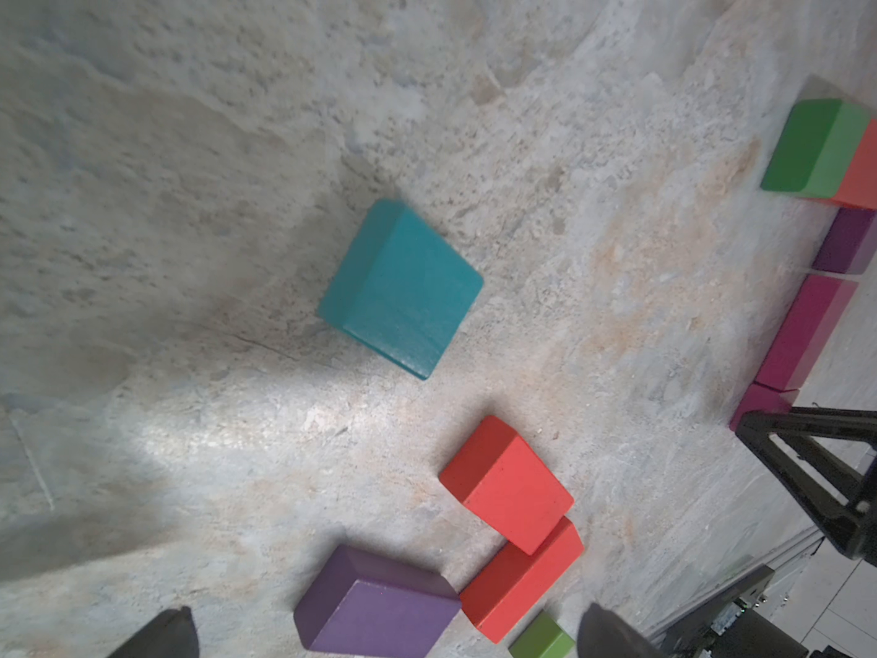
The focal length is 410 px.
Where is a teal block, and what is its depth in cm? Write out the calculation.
Position in the image: (400, 290)
Opposite edges: (347, 252), (461, 320)
Size in the image = √((461 - 347)² + (320 - 252)²) = 133 px
Physical size ≈ 3.2 cm
Distance = focal length · physical size / size in the image = 410 · 3.2 / 133 = 9.9 cm
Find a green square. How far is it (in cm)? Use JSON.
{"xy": [807, 147], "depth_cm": 15.9}
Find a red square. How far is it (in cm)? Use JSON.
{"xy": [872, 166], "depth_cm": 17.9}
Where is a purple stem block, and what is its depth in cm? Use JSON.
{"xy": [853, 239], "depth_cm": 21.3}
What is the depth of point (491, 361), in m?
0.14
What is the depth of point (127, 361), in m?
0.09
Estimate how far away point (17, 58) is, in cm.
6.3
